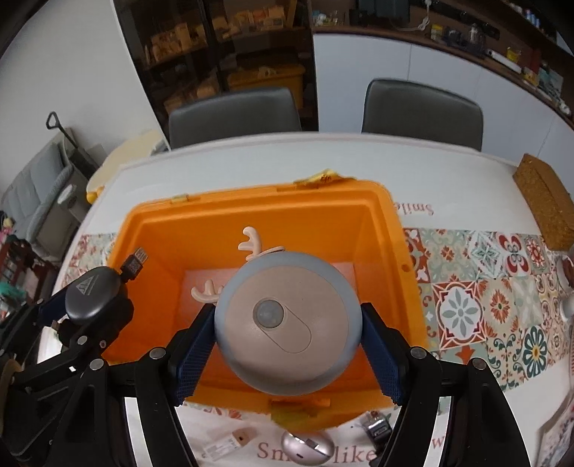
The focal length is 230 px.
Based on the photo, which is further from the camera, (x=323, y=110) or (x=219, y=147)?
(x=323, y=110)

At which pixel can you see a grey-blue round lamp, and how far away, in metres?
[286, 326], 0.087 metres

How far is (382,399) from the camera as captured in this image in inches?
4.16

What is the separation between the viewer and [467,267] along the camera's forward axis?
0.950 feet

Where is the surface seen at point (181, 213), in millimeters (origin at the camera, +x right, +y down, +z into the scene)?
(-117, -23, 235)

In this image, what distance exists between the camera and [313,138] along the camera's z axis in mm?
528

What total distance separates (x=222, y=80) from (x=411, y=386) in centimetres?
117.7

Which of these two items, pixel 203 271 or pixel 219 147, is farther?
pixel 219 147

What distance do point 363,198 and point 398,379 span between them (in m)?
0.18

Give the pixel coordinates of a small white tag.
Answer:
(230,442)

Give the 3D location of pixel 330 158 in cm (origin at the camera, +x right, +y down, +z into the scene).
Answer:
(9.3, -16.2, 47.5)

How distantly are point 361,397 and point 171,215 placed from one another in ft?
0.82

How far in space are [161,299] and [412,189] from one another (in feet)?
1.53

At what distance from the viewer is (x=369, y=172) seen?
0.44 meters

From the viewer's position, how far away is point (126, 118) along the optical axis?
4.083 ft

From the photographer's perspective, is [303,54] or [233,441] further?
[303,54]

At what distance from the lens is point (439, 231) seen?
336 mm

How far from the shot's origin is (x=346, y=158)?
47.0 centimetres

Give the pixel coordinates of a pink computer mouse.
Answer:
(306,451)

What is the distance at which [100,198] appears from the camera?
0.54 meters
